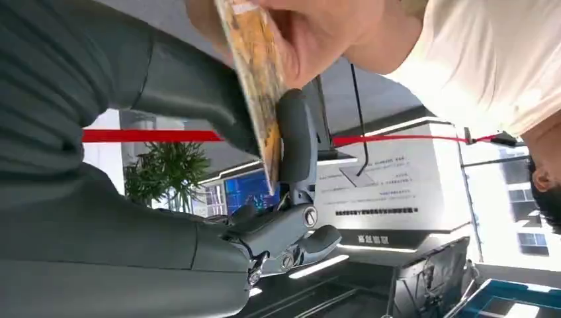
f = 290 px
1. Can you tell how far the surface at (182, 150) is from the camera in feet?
9ft
